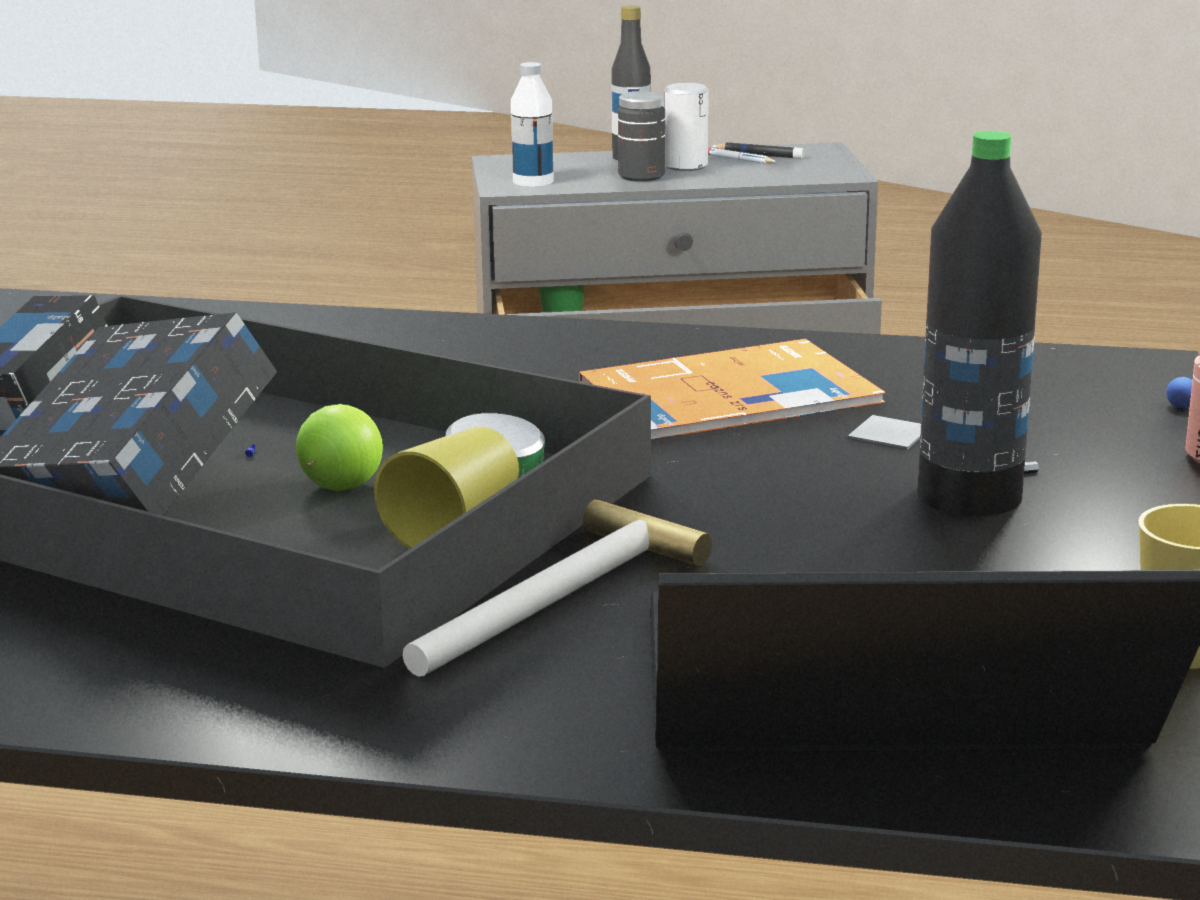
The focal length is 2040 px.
The book at pixel (x=739, y=387) sits 6.4 feet from the camera.
The real-world distance between the box at pixel (x=41, y=347) and the surface at (x=521, y=490) is approximately 1.6 feet.
The camera sees the surface at (x=638, y=668) at a depth of 4.8 feet.
The straight-line distance between the surface at (x=839, y=434) and the hammer at pixel (x=560, y=580) is 1.4 feet.
Of the hammer at pixel (x=560, y=580) and the box at pixel (x=41, y=347), the one farther from the camera is the box.
The real-world distance between the surface at (x=1167, y=521) and the surface at (x=53, y=179) is approximately 15.3 feet.
The Euclidean distance from the book at pixel (x=739, y=387) to the surface at (x=638, y=668) measures 1.8 feet.
